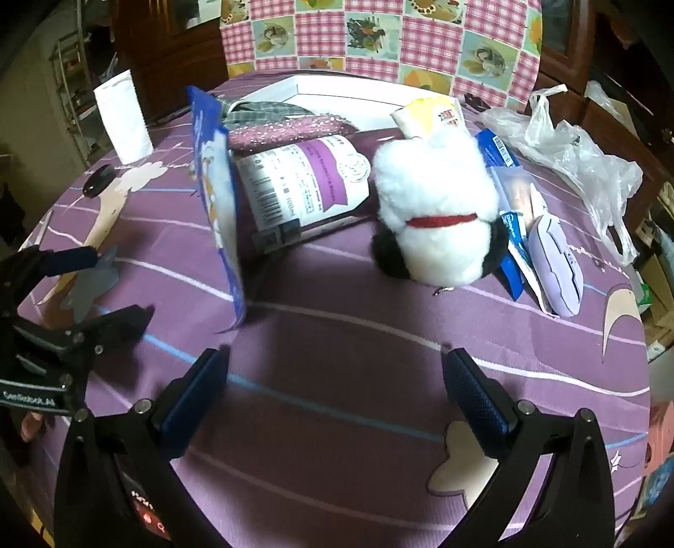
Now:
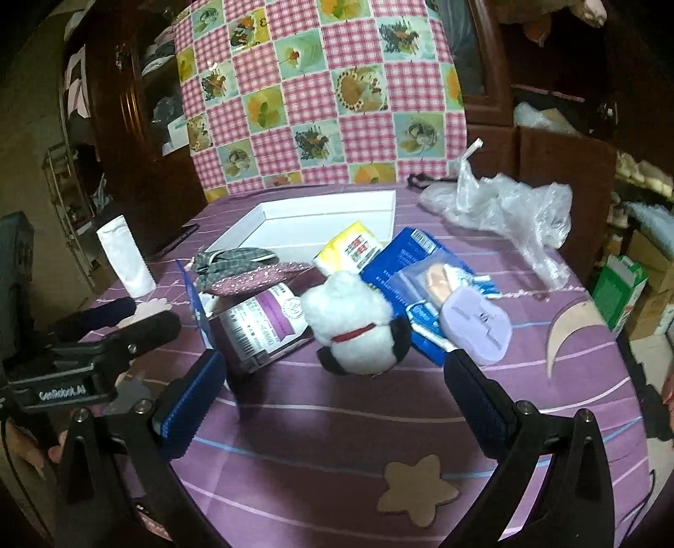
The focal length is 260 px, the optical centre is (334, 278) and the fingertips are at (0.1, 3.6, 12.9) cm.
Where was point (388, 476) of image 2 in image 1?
[449, 441]
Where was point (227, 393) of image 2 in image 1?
[228, 282]
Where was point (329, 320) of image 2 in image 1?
[419, 188]
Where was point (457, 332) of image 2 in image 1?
[550, 263]
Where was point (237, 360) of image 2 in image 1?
[252, 228]
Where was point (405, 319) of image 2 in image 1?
[503, 224]
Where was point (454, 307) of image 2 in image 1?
[549, 233]
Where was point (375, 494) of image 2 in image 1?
[430, 465]
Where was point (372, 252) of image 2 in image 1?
[465, 132]
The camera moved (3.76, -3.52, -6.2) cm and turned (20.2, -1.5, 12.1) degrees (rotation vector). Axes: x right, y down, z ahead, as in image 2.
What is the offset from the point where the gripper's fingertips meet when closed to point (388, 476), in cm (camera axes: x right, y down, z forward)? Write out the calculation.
Match in image 1: (449, 441)
Lens distortion: too large to triangulate
Estimated depth: about 12.2 cm
Right of the camera: about 3.3 cm
Down from the camera: about 12.1 cm
From the fingertips = (right, down, depth) - fingertips = (3.3, 12.1, 12.2) - (0.1, 3.6, 12.9) = (3.2, 8.5, -0.7) cm
Would the fingertips close on that exact spot? no
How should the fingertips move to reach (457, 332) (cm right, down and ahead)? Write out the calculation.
Match in image 1: (550, 263)
Lens distortion: too large to triangulate
Estimated depth: about 16.9 cm
Right of the camera: about 8.9 cm
Down from the camera: about 3.9 cm
From the fingertips = (right, down, depth) - fingertips = (8.9, 3.9, 16.9) - (0.1, 3.6, 12.9) = (8.8, 0.3, 4.0) cm
Would the fingertips close on that exact spot? no
